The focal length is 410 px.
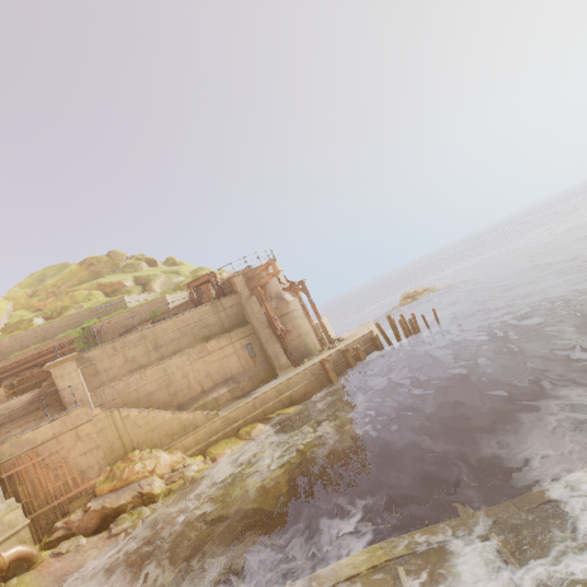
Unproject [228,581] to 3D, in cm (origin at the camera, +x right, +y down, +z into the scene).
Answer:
(-166, 714, 1064)

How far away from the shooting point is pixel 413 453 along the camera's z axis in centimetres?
1332

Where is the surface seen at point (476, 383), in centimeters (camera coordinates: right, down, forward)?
(721, 354, 1697)

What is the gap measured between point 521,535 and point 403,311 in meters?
42.8

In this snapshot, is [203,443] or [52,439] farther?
[203,443]

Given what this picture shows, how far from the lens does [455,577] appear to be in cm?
673

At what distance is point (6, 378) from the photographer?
26.3 meters

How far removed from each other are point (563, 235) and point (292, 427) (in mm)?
50048

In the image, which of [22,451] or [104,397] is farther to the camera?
[104,397]

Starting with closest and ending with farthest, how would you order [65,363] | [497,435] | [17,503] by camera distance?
1. [497,435]
2. [17,503]
3. [65,363]

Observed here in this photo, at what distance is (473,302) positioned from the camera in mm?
35606

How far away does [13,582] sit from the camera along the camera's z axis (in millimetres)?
14144

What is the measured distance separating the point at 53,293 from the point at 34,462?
1024 inches

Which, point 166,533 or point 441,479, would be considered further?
point 166,533

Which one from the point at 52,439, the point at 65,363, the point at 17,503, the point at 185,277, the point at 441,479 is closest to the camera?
the point at 441,479

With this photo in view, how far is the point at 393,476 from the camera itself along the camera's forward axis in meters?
12.7

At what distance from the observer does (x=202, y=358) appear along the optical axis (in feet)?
78.1

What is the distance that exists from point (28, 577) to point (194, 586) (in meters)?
7.61

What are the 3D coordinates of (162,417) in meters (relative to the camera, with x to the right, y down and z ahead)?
(-6.29, 5.88, 19.52)

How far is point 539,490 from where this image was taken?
7.94 metres

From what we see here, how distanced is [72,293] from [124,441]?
78.7 ft

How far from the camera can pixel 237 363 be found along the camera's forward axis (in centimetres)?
2493

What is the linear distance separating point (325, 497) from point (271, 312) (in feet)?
47.6
